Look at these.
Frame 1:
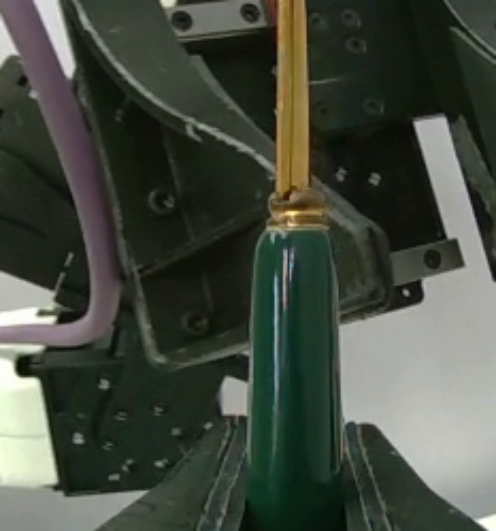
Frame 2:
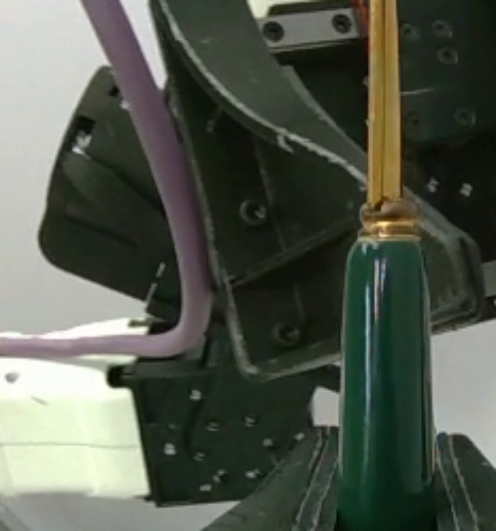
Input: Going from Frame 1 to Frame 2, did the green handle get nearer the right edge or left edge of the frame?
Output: right edge
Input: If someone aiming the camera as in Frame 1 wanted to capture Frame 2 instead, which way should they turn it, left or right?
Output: left
